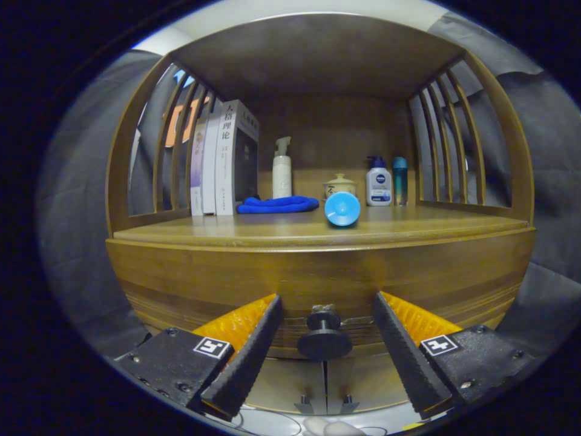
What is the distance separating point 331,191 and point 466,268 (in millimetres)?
361

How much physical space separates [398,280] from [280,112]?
22.39 inches

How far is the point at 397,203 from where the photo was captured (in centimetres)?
46.1

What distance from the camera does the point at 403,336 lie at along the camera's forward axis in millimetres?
72

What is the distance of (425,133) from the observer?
389 millimetres

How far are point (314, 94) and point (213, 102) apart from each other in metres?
0.290

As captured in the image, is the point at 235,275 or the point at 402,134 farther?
the point at 402,134

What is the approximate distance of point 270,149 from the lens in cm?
52.2

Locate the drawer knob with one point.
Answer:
(324, 338)

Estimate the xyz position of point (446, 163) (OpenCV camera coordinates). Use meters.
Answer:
(0.320, -0.137, 0.295)

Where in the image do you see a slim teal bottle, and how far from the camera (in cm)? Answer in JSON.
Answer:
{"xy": [399, 180], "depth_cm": 45.4}

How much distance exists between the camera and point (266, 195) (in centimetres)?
54.8

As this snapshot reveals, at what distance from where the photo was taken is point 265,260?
14.2cm

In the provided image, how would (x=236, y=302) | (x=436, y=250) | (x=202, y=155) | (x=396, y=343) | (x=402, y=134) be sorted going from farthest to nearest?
(x=402, y=134), (x=202, y=155), (x=236, y=302), (x=436, y=250), (x=396, y=343)

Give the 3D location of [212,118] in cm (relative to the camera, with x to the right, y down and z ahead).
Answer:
(-19.1, -25.3, 36.1)

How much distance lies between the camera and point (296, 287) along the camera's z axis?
0.143 meters

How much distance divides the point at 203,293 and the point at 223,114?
1.309ft

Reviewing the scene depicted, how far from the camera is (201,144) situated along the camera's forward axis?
0.370 m

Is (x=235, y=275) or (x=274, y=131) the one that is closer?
(x=235, y=275)

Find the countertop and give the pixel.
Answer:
[419, 233]
